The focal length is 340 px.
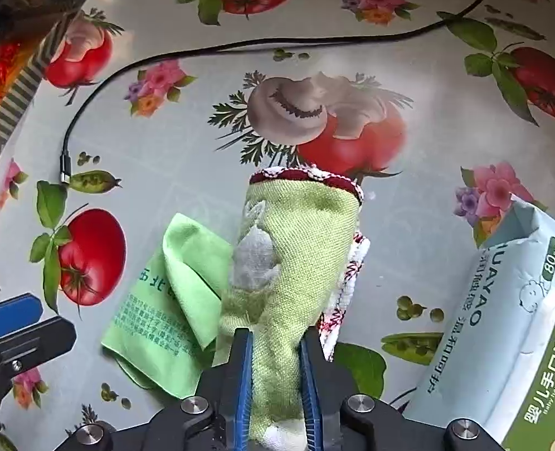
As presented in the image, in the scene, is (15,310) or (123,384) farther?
(123,384)

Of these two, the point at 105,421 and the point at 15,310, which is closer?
the point at 15,310

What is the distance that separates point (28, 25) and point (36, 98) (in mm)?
256

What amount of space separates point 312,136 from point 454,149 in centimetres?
8.5

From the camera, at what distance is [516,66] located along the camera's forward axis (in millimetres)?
186

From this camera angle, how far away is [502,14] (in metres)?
0.200

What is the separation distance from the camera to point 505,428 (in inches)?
3.24

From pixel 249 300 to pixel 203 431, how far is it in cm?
5.8

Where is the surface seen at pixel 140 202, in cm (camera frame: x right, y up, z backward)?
(-9.0, 1.6, -21.2)

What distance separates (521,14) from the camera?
19.7 centimetres

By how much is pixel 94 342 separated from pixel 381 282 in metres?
0.182

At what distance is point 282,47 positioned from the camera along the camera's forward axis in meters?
0.223

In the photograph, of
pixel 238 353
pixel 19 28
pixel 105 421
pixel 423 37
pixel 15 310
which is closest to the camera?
pixel 238 353

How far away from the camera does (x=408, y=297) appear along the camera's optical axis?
163mm

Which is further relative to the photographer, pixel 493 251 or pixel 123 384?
pixel 123 384

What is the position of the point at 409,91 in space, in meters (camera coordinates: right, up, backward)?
(0.083, 0.086, -0.195)

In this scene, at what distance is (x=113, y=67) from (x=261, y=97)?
147 millimetres

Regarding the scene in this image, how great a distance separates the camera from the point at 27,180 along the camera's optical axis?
0.242 metres

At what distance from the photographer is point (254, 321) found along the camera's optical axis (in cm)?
12.0

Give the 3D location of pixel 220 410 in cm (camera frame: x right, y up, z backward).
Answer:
(-1.4, -4.5, -7.5)

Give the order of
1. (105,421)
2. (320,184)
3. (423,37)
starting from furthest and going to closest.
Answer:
(423,37) > (105,421) > (320,184)

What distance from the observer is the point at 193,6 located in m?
0.255

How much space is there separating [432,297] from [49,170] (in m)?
0.295
